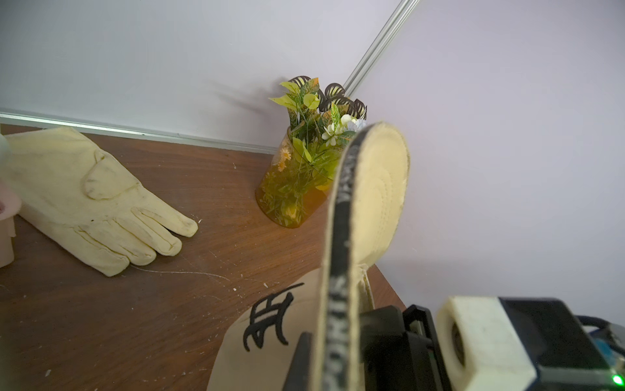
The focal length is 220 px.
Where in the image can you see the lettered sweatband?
(340, 271)

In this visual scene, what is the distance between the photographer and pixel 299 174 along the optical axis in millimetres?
456

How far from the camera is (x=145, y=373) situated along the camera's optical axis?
23.9 centimetres

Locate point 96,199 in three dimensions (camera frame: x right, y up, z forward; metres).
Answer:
(-0.298, 0.018, 0.302)

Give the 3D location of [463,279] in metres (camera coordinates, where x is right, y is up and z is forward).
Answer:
(0.391, -0.161, 0.569)

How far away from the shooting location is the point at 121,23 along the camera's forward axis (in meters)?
0.313

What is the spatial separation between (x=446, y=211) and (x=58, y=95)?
2.589 ft

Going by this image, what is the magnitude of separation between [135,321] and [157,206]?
0.162 m

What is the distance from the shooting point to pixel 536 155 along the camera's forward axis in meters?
0.464

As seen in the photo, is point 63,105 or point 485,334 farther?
point 63,105

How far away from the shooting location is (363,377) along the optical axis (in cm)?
17.0

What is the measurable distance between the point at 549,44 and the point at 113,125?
84.3cm

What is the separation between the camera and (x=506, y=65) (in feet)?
1.549

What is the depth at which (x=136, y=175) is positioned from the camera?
0.372m

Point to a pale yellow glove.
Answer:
(94, 196)

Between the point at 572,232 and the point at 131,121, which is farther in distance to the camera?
the point at 572,232

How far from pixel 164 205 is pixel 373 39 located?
63.4 centimetres

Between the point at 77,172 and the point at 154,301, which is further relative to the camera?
the point at 77,172

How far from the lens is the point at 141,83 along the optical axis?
37.7 centimetres
